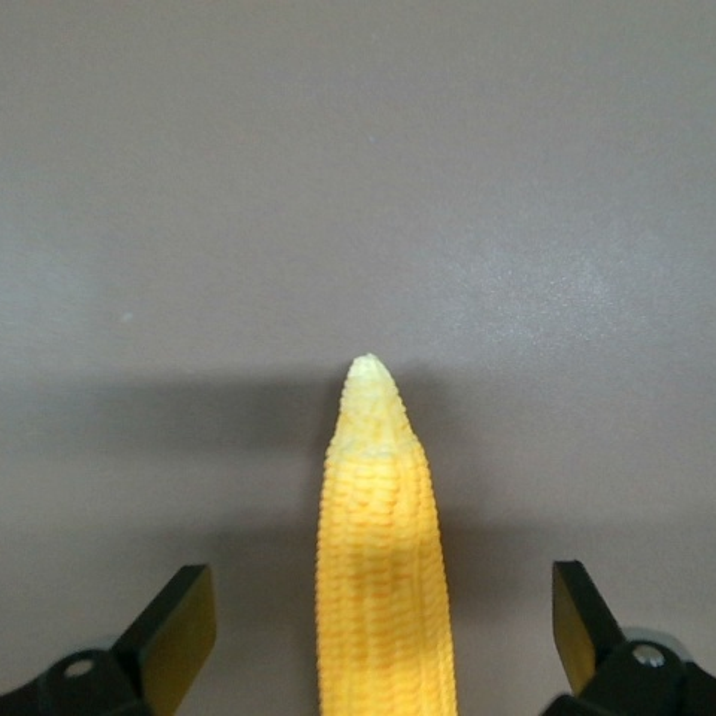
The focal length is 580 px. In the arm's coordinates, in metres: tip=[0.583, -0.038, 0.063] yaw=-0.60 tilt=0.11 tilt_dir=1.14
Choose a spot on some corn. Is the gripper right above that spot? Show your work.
Corn: pixel (384, 633)
Where the gripper would land: (389, 547)
Error right in the image ≈ -0.002 m
Error up in the image ≈ -0.028 m
Image right, in the arm's axes = (cos(yaw), sin(yaw)) = (cos(-0.60), sin(-0.60)) = (0.825, -0.565)
Image up, in the arm's axes = (-sin(yaw), cos(yaw)) = (0.565, 0.825)
Move = error right × image right + error up × image up = -0.002 × (0.825, -0.565) + (-0.028) × (0.565, 0.825) = (-0.017, -0.022) m
New position = tip + move = (0.583, -0.038) + (-0.017, -0.022) = (0.566, -0.060) m
Distance to move = √((-0.017)² + (-0.022)²) = 0.028 m
Lined up (within 0.02 m)? 0.028 ≥ 0.02, so no
